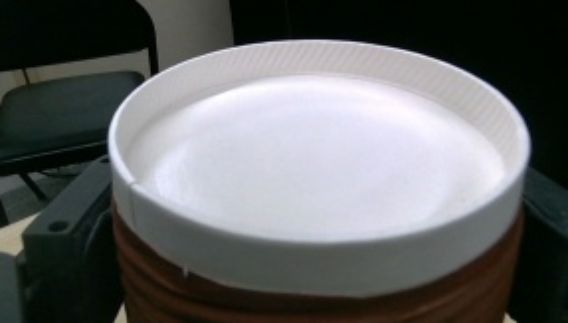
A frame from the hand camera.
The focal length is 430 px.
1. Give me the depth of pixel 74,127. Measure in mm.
1007mm
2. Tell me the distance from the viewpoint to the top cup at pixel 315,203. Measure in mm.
72mm
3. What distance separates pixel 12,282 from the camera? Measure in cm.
5.9cm
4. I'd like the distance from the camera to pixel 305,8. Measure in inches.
56.3in
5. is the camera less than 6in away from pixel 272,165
yep
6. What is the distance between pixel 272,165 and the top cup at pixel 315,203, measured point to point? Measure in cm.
1.3cm
